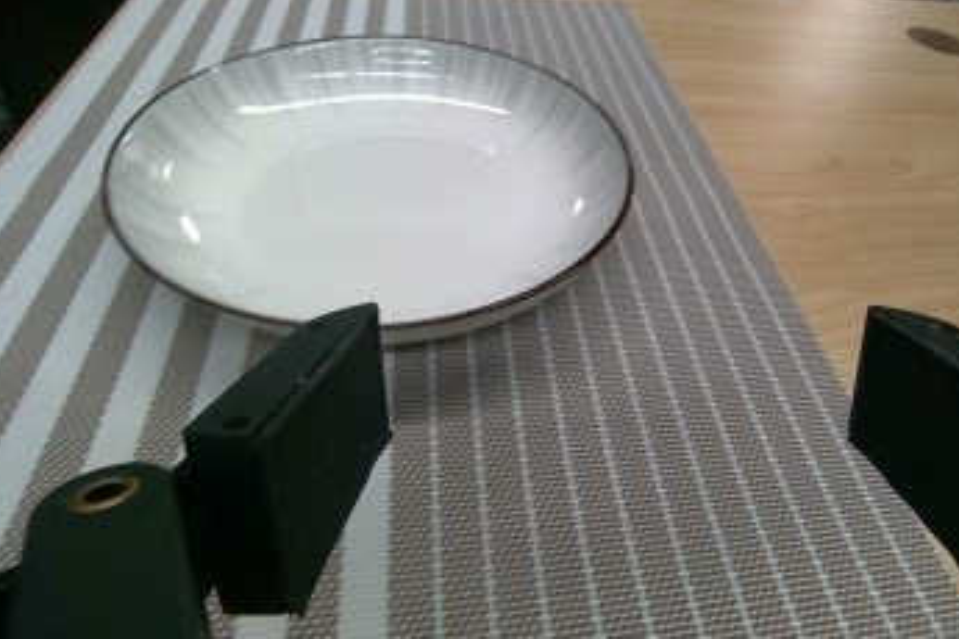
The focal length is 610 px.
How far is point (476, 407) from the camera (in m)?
0.186
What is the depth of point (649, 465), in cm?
17.9
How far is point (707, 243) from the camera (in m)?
0.253
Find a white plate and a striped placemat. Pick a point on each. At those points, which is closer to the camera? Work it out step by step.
White plate: at (393, 173), depth ≈ 25.1 cm
Striped placemat: at (621, 490), depth ≈ 17.3 cm
Comparison: 17.3 < 25.1
Answer: striped placemat
